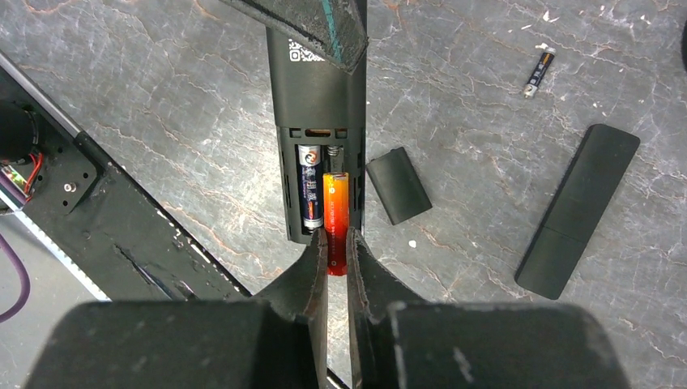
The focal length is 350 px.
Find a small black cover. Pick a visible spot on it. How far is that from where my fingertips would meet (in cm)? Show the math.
Where the fingertips would meet: at (338, 236), depth ≈ 14.9 cm
Small black cover: at (392, 173), depth ≈ 31.7 cm
Ahead = object depth - fingertip depth = 31.7 - 14.9 = 16.8 cm
Right of the fingertips ≈ 4.7 cm
Down from the fingertips ≈ -3.7 cm
Straight-line distance = sqrt(ahead^2 + right^2 + down^2) = sqrt(16.8^2 + 4.7^2 + (-3.7)^2) = 17.8 cm
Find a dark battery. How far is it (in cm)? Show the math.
Pixel: (547, 57)
Opposite edges: (526, 98), (552, 47)
Apparent size = sqrt((552 - 526)^2 + (98 - 47)^2) = 57 px
Actual size ≈ 4.9 cm
Depth = focal length * actual size / apparent size = 350 * 4.9 / 57 = 30.1 cm
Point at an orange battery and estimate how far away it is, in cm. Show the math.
Pixel: (334, 180)
Opposite edges: (336, 173), (336, 275)
Apparent size = 275 - 173 = 102 px
Actual size ≈ 3.9 cm
Depth = focal length * actual size / apparent size = 350 * 3.9 / 102 = 13.4 cm
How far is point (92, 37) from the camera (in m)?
0.36
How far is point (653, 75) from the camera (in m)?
0.28
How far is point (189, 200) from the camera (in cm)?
35.9
